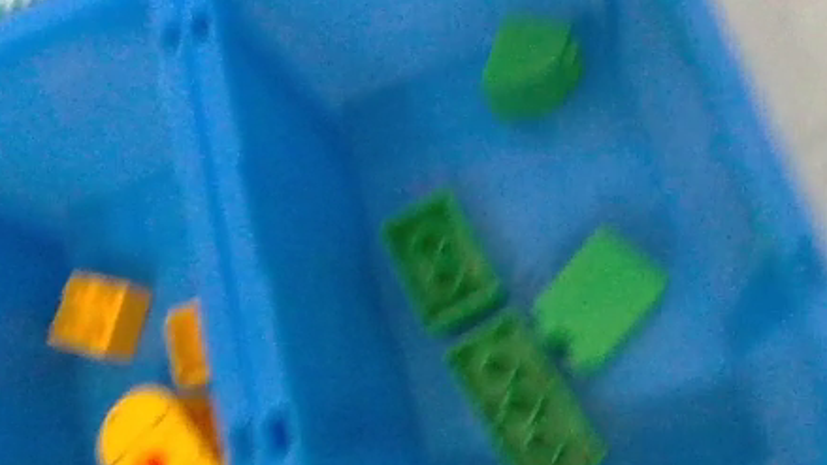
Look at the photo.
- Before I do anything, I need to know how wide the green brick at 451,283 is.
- about 0.033 m
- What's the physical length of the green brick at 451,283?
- about 0.053 m
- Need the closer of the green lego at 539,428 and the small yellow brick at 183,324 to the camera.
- the green lego
